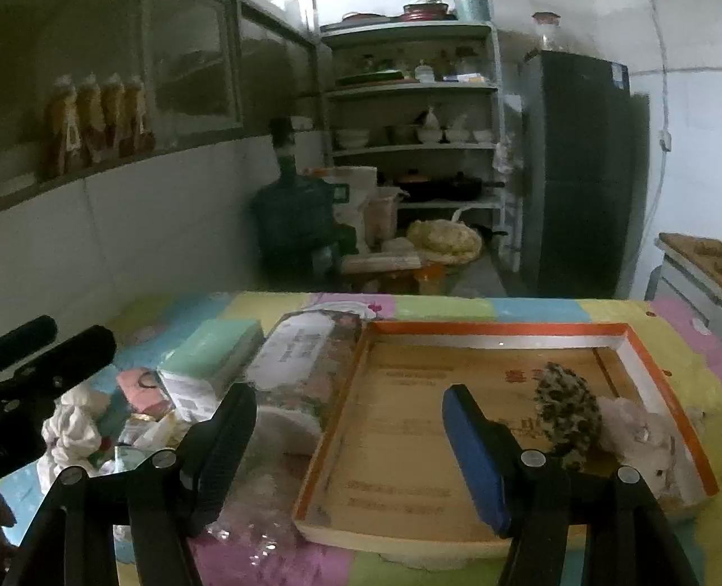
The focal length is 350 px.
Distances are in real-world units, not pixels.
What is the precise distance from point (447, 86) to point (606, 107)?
2.969 feet

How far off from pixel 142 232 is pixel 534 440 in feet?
2.44

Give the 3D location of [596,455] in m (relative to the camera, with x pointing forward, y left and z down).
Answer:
(0.203, -0.187, 0.127)

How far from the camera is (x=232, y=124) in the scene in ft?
3.62

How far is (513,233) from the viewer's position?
2.16m

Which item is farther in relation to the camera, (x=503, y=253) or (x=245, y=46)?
(x=503, y=253)

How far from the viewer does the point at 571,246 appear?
5.613 ft

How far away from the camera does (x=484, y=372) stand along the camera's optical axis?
31.7 cm

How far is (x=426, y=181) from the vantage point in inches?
77.65

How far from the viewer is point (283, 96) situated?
5.008ft

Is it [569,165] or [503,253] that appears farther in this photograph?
[503,253]

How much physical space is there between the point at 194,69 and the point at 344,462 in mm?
1153

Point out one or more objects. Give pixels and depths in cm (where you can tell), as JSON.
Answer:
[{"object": "orange-rimmed wooden tray", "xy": [471, 330], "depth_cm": 34.5}, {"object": "colourful tablecloth", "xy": [415, 576], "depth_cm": 15.5}, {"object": "water jug", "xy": [298, 217]}, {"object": "dark fridge", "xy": [577, 167], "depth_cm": 150.0}, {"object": "pale pink plush", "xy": [646, 442]}, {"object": "crumpled white cloth", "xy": [73, 430], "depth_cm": 21.1}]

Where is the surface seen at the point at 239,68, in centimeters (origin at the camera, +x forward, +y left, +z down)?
(106.3, 46.0, -86.8)

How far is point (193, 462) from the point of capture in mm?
71

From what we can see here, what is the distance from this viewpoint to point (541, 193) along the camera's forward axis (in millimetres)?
1650

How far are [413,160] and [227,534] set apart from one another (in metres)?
2.17

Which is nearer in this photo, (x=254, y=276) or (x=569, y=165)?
(x=254, y=276)
